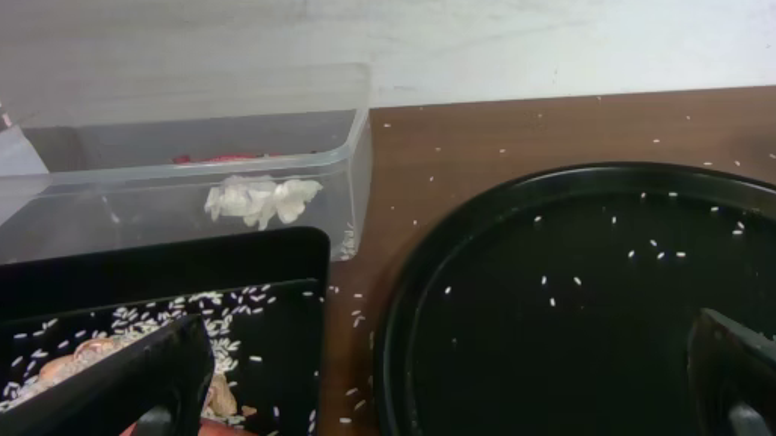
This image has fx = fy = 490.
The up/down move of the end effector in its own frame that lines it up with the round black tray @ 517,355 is 0.155m down.
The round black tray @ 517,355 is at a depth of 0.288m.
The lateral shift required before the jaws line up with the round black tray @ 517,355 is 0.038m to the right.
